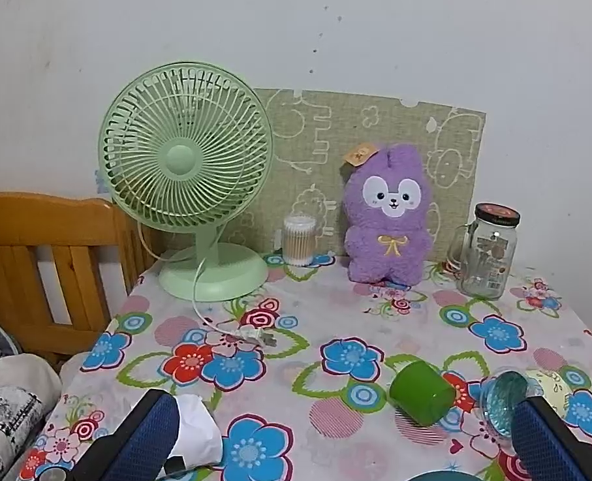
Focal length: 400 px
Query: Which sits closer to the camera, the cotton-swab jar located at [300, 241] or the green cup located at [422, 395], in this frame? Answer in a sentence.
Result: It looks like the green cup is nearer.
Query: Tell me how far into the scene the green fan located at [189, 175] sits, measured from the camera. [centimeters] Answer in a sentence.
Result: It's about 45.2 cm away.
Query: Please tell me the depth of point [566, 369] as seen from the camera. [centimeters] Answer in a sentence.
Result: Its depth is about 41.4 cm.
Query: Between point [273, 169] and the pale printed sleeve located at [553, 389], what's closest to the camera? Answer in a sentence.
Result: The pale printed sleeve located at [553, 389] is closer to the camera.
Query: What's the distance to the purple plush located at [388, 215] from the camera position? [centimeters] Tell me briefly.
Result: 59.0 cm or so.
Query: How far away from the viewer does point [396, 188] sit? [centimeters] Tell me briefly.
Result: Looks like 59.9 cm.
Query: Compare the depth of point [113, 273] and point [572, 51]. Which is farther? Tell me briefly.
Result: Probably point [113, 273].
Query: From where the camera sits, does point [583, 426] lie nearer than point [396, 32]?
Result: Yes
